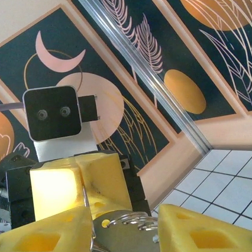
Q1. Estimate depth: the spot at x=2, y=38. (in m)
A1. 0.735

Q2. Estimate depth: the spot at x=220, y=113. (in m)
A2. 0.712

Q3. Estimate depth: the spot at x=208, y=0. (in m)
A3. 0.489

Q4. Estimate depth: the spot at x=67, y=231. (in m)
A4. 0.069

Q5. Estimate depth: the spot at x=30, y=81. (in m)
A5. 0.752

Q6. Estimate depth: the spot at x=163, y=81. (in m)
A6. 0.833

